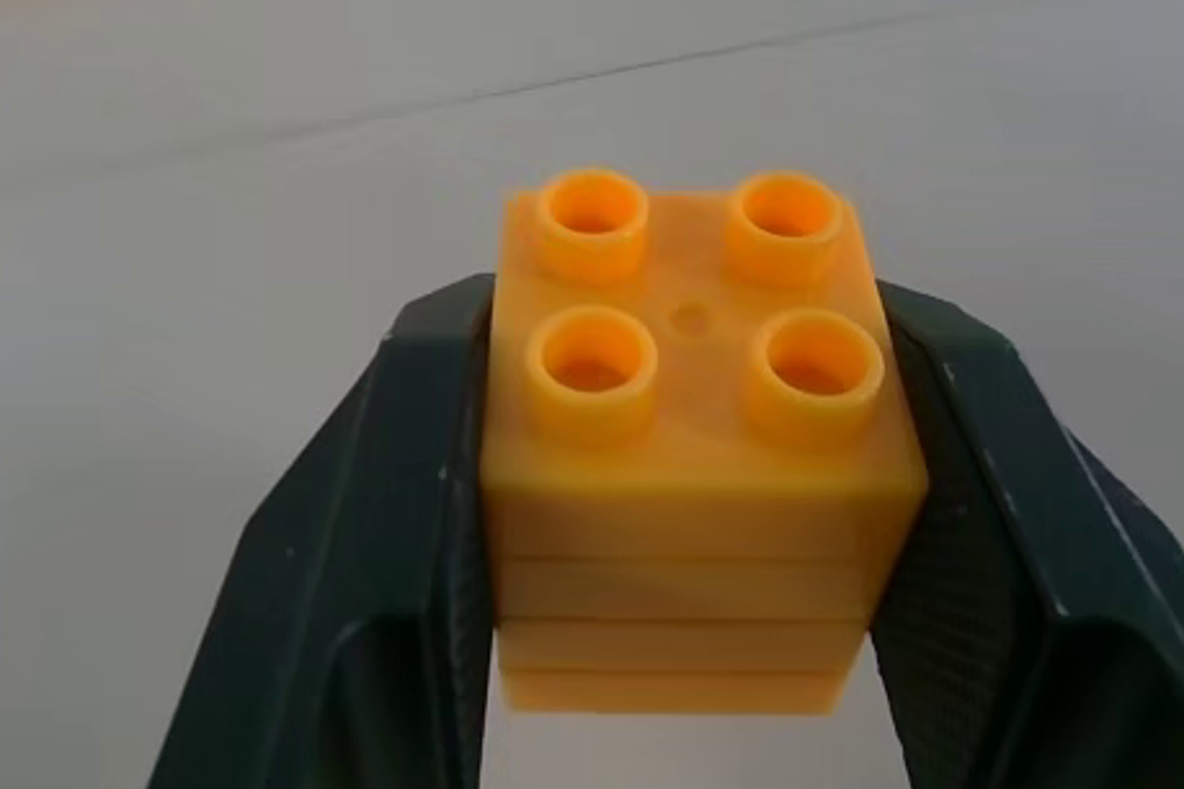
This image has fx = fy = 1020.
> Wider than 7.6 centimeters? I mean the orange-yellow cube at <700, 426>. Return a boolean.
false
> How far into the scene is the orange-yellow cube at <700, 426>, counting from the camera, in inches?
2.9 inches
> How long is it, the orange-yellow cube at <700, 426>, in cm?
4.5 centimeters
